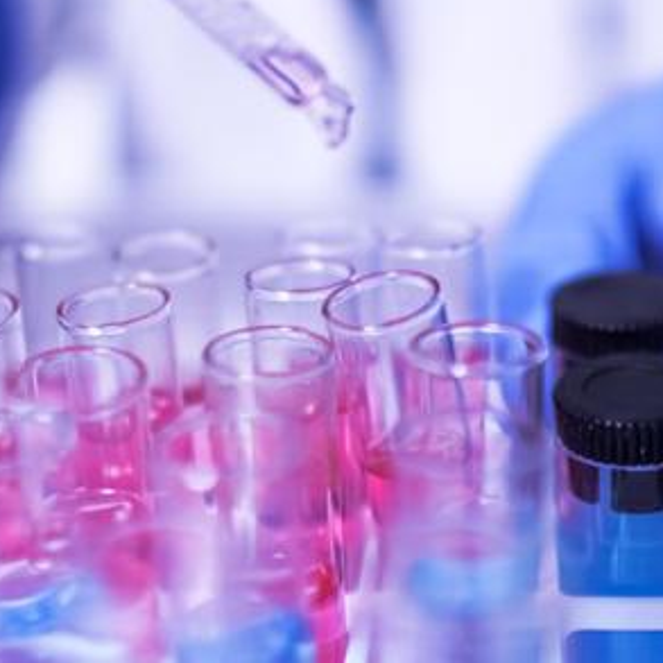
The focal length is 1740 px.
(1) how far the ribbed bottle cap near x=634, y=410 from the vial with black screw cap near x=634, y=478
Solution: 0.9 centimeters.
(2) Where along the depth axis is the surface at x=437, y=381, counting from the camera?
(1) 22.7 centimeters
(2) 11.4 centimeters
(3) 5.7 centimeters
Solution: 1
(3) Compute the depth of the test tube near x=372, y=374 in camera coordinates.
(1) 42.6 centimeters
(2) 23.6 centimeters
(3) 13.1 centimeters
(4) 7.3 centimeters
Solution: 2
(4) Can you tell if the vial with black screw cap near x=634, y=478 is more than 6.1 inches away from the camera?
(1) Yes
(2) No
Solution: 1
